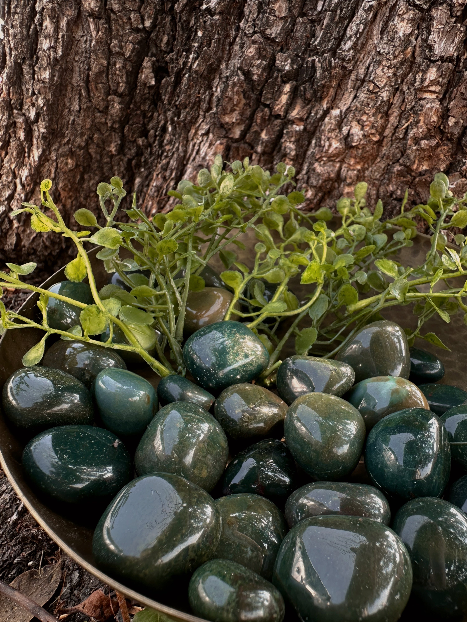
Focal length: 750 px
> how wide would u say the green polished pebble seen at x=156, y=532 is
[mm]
26 mm
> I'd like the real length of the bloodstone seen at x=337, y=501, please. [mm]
26 mm
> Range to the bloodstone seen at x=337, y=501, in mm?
194 mm
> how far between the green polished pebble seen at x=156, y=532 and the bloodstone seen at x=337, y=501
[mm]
48 mm
